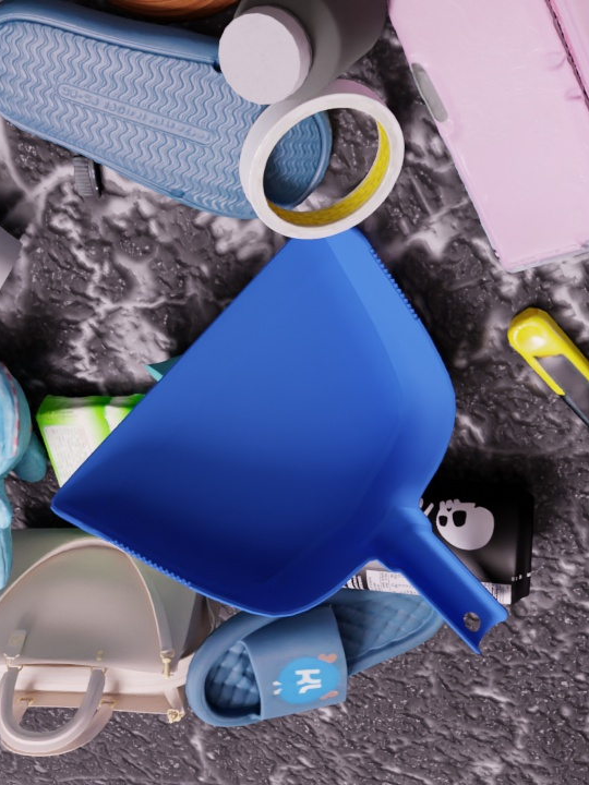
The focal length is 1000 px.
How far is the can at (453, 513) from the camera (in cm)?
68.8
